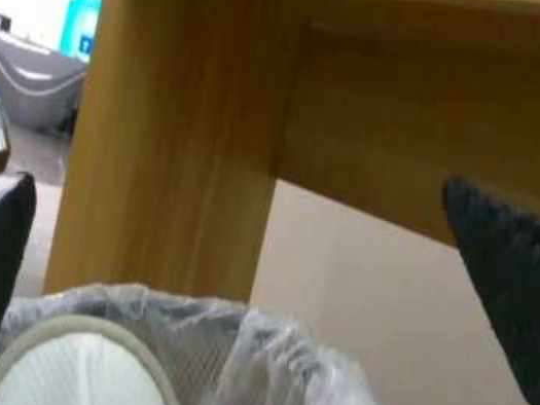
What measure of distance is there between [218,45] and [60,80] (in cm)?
519.5

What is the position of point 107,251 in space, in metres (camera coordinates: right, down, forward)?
(-0.183, 0.041, 0.544)

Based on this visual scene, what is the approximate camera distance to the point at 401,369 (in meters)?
1.005

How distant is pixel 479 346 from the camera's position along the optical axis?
94.2 cm

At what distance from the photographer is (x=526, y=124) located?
63.7 centimetres

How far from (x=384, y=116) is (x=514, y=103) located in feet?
0.521

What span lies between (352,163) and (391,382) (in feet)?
1.370

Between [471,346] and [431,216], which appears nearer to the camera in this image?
[431,216]

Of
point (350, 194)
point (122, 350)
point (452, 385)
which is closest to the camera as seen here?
point (122, 350)

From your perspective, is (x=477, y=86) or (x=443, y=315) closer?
(x=477, y=86)

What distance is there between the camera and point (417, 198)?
70.2cm

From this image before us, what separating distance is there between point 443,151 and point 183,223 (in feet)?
1.135

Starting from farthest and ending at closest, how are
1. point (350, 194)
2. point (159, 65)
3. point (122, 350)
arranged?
point (350, 194) > point (159, 65) > point (122, 350)

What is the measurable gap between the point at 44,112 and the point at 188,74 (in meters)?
5.325

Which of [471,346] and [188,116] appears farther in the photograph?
[471,346]

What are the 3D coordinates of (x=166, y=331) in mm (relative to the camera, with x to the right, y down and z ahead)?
(-48, 44, 225)

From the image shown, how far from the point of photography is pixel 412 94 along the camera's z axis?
27.88 inches

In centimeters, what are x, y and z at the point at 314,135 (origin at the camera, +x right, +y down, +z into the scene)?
(6.4, -7.8, 78.3)

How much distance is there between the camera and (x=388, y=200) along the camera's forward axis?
72.3cm

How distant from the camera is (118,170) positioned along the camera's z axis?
0.537 m

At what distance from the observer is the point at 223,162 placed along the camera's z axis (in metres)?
0.693

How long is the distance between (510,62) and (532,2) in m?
0.361

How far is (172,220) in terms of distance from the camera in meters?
0.625
